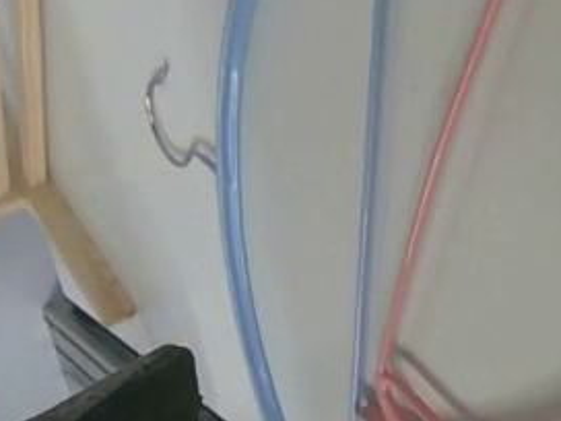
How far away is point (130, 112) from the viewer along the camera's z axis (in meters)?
0.551

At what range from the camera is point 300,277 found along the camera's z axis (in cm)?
44.1

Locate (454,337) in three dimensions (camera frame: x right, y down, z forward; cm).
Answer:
(7.0, 5.1, 34.8)

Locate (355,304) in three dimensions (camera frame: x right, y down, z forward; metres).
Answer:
(0.035, 0.042, 0.397)

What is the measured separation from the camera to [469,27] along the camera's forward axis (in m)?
0.285

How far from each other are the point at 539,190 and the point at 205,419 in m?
0.418

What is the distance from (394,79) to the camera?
0.327 m

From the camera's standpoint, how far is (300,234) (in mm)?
427

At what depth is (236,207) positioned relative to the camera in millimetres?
471

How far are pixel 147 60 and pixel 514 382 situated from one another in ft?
0.921

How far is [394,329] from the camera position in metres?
0.380

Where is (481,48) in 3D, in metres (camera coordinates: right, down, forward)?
(0.065, -0.052, 0.282)

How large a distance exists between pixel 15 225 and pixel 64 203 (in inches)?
6.95

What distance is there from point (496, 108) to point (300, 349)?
0.219 m

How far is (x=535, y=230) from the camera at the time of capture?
28.9 centimetres

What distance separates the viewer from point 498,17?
27.2 cm
